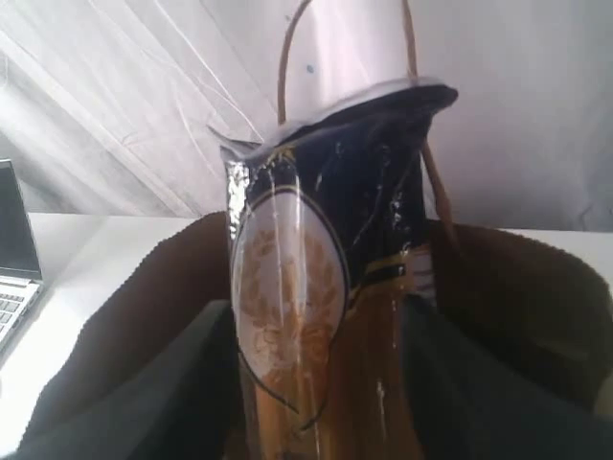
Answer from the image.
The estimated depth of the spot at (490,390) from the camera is 7.7 cm.
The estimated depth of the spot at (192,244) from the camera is 22.5 cm.
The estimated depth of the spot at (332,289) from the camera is 14.5 cm.
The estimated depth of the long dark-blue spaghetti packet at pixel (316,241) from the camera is 14.5 cm.
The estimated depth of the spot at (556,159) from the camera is 48.0 cm.
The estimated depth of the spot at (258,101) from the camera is 62.5 cm.
